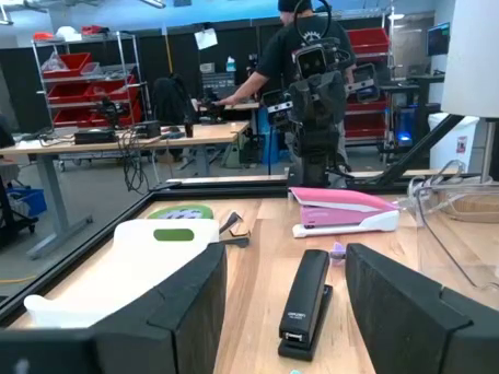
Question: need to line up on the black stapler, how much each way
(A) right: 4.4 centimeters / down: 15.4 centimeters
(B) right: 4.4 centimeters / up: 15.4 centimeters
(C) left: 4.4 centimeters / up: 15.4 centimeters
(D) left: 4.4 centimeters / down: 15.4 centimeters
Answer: (A) right: 4.4 centimeters / down: 15.4 centimeters

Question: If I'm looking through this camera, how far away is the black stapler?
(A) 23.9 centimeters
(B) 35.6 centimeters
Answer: (B) 35.6 centimeters

